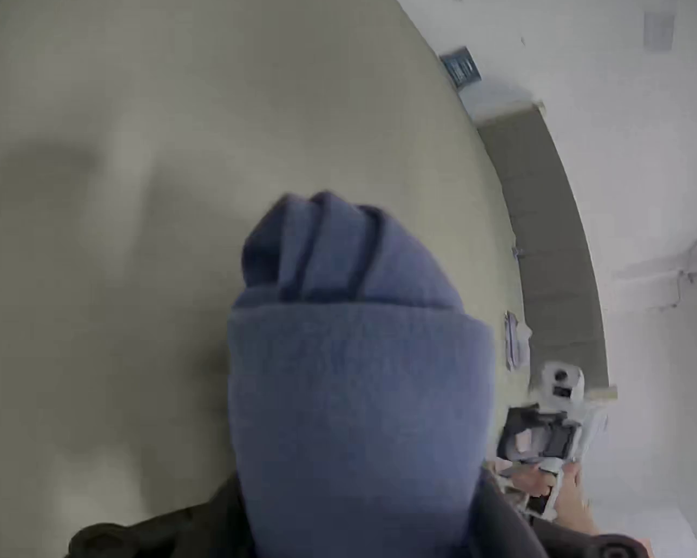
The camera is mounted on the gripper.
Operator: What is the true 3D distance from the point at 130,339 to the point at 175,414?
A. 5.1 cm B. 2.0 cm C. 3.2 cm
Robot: C
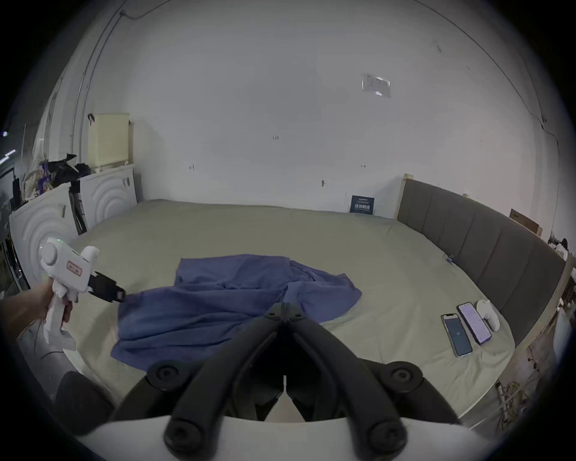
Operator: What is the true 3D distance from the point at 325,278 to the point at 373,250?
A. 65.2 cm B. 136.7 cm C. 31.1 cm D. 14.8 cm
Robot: C
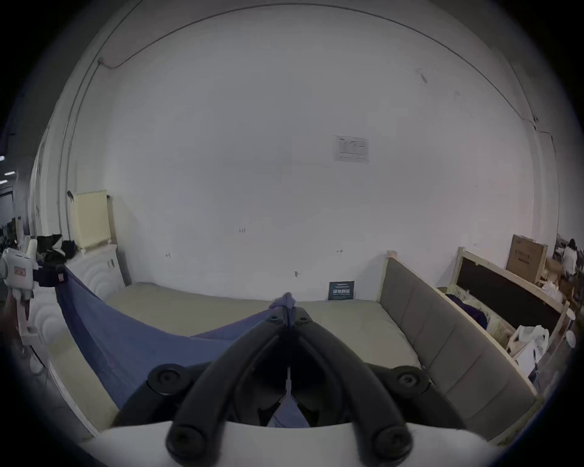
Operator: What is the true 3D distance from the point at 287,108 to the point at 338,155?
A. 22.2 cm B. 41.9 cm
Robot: B
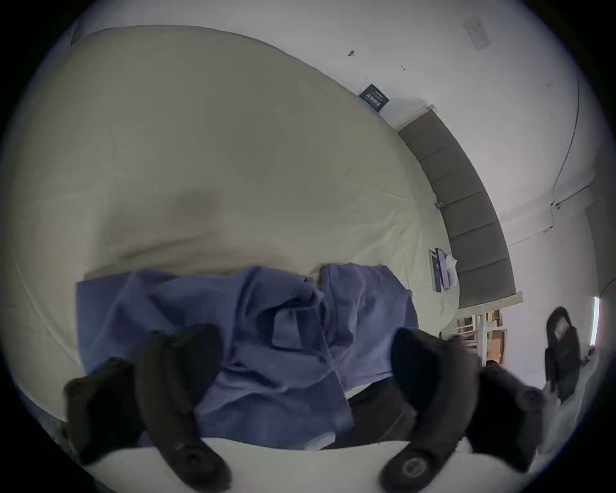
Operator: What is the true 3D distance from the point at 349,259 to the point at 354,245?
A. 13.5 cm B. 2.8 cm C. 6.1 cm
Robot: B
